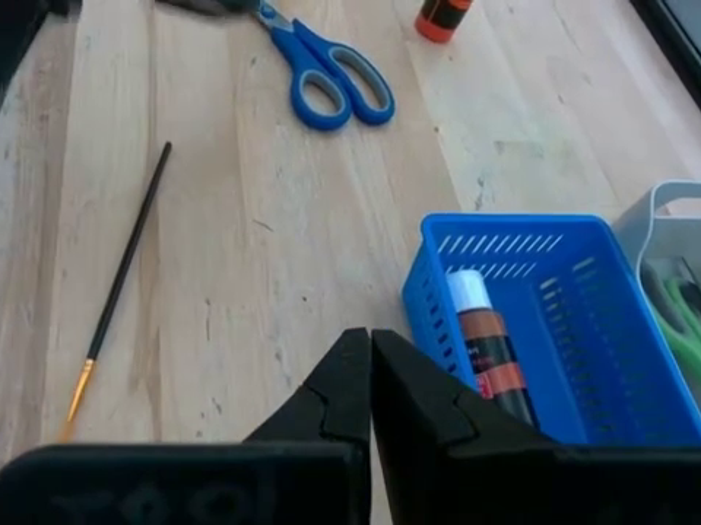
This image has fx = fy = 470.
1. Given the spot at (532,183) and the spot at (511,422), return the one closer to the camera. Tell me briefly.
Looks like the spot at (511,422).
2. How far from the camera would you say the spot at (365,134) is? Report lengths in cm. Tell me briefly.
Close to 31.7 centimetres.
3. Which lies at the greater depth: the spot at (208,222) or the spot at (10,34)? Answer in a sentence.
It's the spot at (208,222).
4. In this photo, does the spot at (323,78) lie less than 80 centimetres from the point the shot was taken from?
Yep
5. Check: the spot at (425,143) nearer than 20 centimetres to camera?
Nope
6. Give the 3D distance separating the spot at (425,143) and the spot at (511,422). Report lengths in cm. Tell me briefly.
28.7 centimetres or so.
